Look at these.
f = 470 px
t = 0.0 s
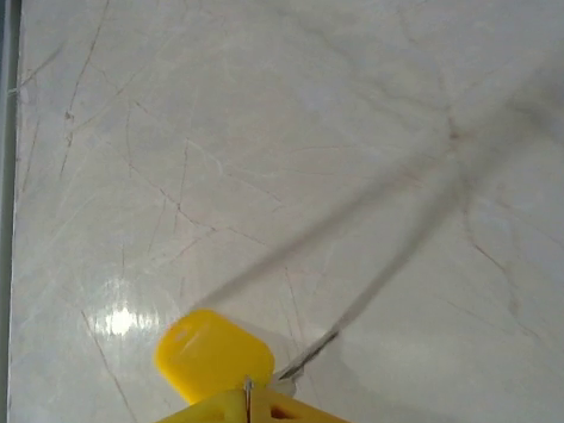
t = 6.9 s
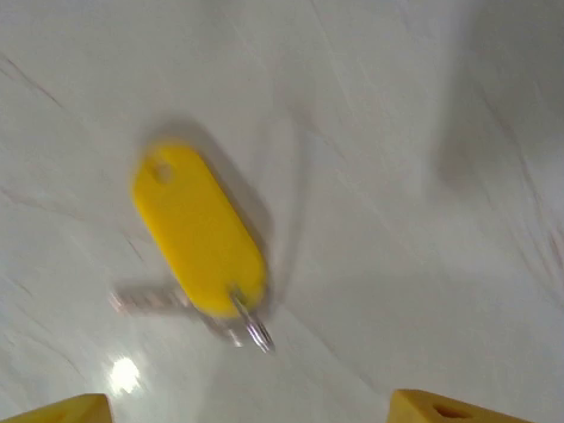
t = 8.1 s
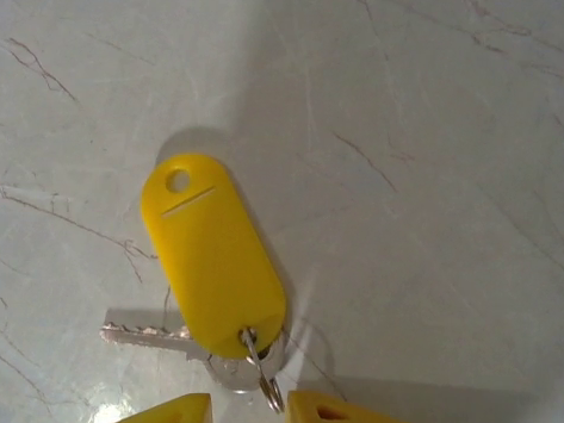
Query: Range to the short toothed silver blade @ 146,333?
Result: 102 mm
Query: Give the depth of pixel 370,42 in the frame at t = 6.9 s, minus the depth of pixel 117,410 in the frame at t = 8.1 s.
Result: 22 mm
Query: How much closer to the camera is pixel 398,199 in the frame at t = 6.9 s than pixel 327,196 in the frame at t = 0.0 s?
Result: 25 mm
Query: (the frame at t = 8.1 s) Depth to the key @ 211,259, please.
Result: 97 mm
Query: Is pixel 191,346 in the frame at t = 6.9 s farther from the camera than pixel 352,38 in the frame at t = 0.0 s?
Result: Nope
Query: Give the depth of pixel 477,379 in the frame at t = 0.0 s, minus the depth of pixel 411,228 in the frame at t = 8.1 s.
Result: 20 mm
